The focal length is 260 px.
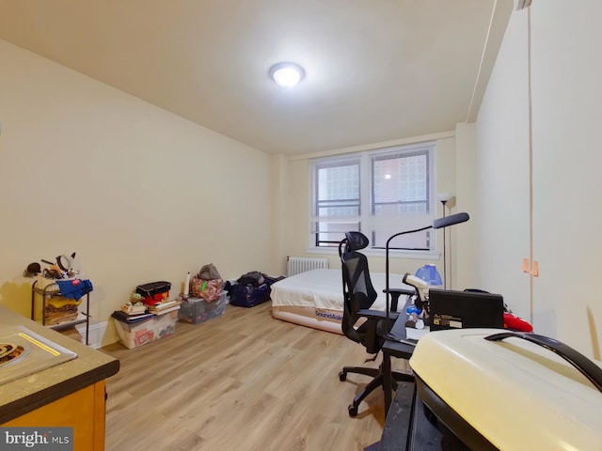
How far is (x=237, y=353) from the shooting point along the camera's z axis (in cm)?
257

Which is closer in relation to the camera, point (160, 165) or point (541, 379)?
point (541, 379)

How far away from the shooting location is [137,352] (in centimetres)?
256

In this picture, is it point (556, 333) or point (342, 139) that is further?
point (342, 139)

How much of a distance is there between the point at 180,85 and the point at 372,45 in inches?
74.5

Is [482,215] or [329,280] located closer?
[482,215]

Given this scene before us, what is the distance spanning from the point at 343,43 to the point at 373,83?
0.68 metres

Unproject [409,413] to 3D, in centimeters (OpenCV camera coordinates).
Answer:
(30, 51, 71)

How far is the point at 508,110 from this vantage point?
1.80 meters

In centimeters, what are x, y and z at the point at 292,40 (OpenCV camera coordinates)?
(-7, -143, 202)

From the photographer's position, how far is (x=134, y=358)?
2447 millimetres

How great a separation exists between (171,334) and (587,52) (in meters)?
3.70

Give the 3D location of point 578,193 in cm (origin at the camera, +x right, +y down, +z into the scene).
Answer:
(99, -12, 93)

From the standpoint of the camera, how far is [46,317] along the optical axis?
2076 millimetres

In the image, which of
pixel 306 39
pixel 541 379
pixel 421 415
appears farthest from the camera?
pixel 306 39

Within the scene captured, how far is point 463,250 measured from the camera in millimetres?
3557

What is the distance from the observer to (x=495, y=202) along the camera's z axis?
2205mm

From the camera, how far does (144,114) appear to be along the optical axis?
3.02 meters

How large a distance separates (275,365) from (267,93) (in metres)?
2.73

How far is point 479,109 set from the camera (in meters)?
3.08

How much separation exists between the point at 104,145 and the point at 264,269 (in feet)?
10.4

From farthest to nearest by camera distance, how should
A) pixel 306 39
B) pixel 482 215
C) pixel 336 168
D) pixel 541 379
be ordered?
pixel 336 168 → pixel 482 215 → pixel 306 39 → pixel 541 379

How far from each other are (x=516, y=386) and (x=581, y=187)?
891 mm
